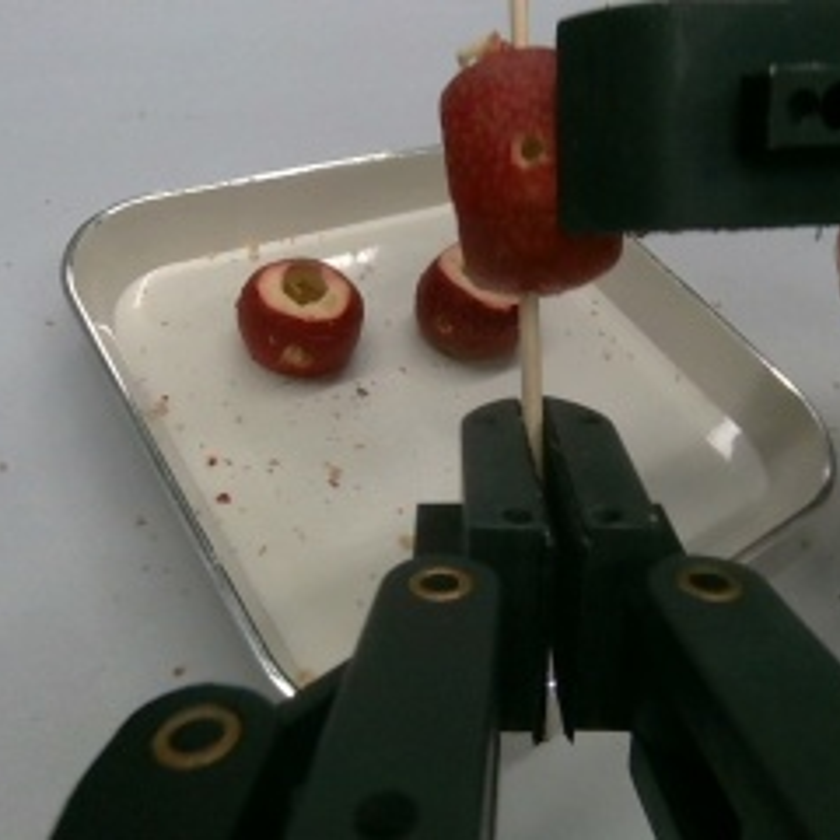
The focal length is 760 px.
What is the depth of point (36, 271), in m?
0.191
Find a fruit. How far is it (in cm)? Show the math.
Position in the image: (498, 166)
Endpoints: (474, 60), (556, 291)
Size in pixels = √((556 − 474)² + (291 − 60)²) = 245 px
True size ≈ 2.9 cm
Depth = focal length × true size ÷ size in pixels = 760 × 2.9 ÷ 245 = 9.0 cm
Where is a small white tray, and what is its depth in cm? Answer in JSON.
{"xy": [89, 260], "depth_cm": 17.6}
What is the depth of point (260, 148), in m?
0.246
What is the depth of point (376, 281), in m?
0.212
